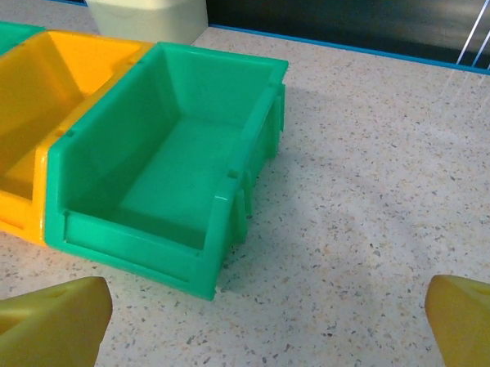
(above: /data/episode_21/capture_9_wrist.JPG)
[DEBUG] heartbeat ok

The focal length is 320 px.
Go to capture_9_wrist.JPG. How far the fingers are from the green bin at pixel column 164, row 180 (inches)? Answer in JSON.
{"estimate_in": 8.1}

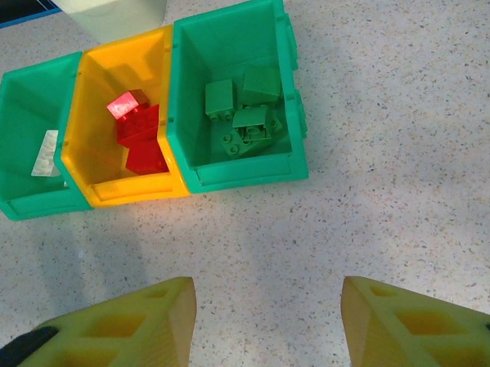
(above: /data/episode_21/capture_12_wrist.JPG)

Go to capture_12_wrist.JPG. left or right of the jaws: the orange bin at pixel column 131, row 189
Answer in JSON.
{"estimate": "left"}

